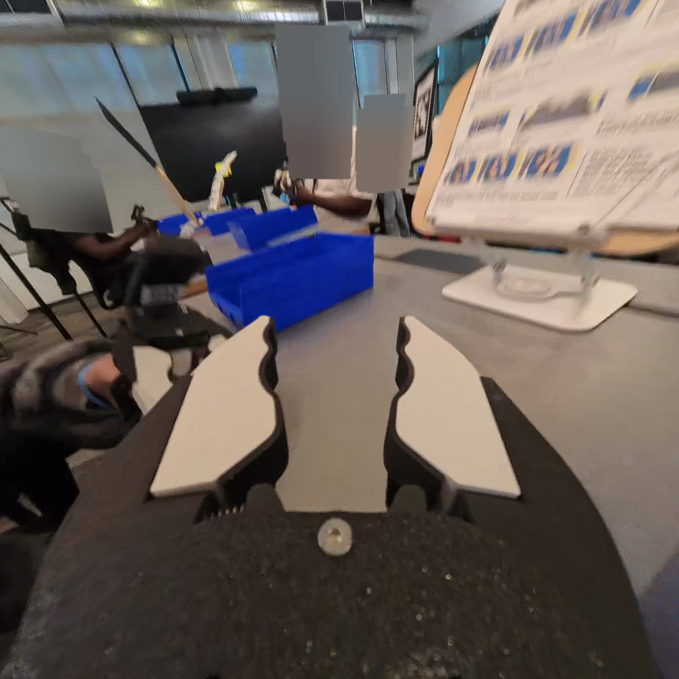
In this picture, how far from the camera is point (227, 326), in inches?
The depth is 22.1in.
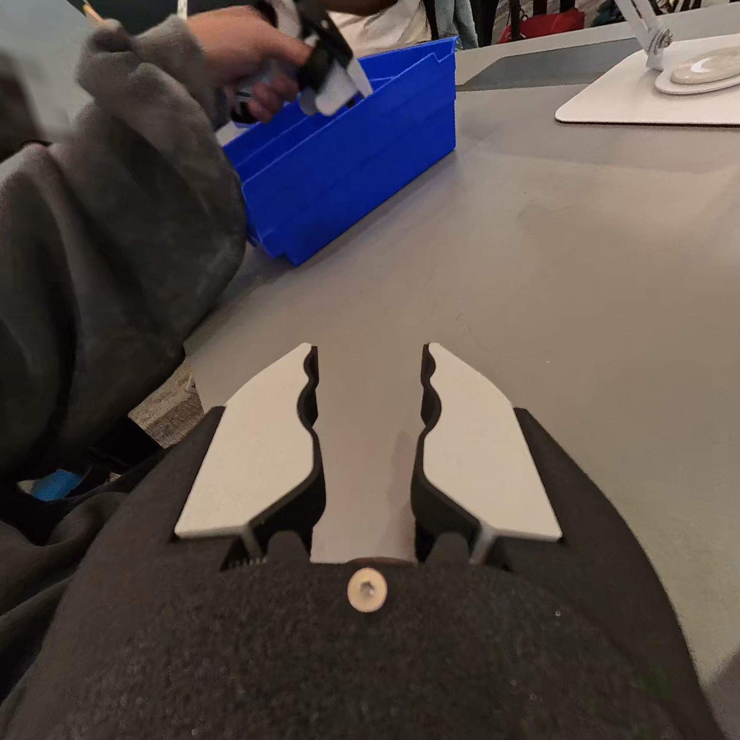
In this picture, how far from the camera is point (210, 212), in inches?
The depth is 12.8in.
